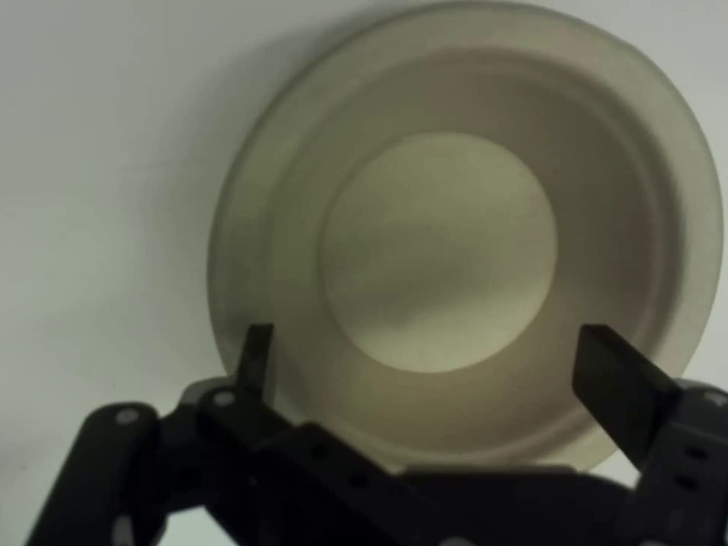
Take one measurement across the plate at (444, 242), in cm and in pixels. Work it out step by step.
Physical size ≈ 15.7 cm
Edge pixels: (212, 234), (722, 236)
Size in the image = √((722 - 212)² + (236 - 234)²) = 510 px
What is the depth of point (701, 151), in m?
0.166
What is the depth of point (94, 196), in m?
0.190
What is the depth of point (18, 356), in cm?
20.1
